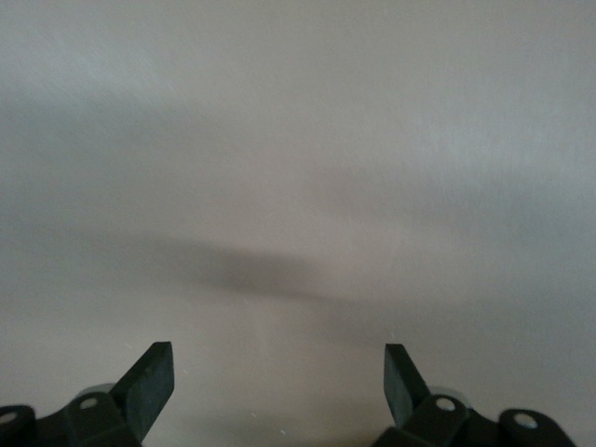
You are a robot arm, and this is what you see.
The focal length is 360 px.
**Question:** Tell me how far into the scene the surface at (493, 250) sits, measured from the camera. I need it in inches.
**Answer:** 9.1 inches, roughly.

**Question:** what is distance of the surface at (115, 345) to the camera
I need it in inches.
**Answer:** Maybe 9.7 inches.

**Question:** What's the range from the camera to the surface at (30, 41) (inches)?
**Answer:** It's roughly 7.8 inches from the lens.

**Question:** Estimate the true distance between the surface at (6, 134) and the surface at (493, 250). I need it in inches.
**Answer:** My estimate is 12.0 inches.

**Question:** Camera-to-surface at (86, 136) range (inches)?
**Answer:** It's 8.3 inches away.

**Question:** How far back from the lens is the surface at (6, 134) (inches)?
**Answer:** Estimated at 8.3 inches.

